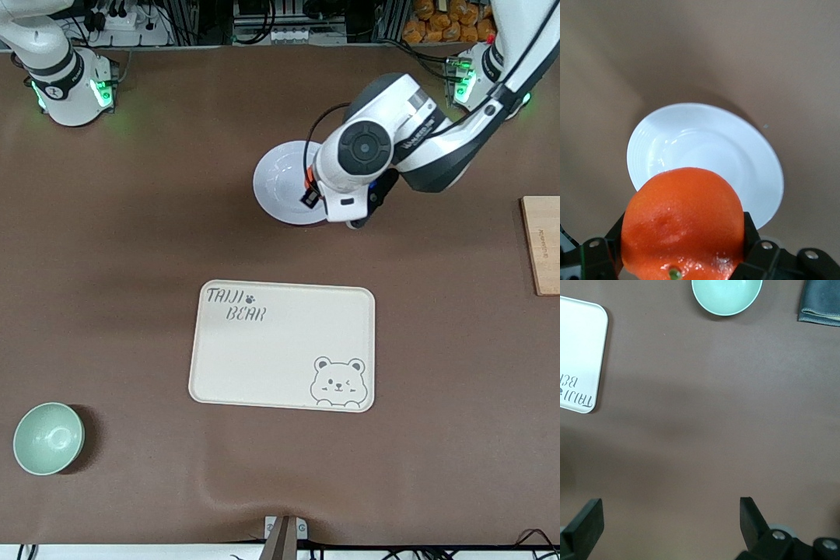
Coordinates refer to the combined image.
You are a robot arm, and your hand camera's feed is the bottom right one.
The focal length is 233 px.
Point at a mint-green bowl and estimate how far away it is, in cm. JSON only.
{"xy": [726, 289], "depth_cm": 48.5}
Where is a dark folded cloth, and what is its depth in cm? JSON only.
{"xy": [836, 297], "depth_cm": 45.0}
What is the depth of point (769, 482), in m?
0.560
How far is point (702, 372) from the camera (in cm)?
53.5
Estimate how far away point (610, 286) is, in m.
0.531
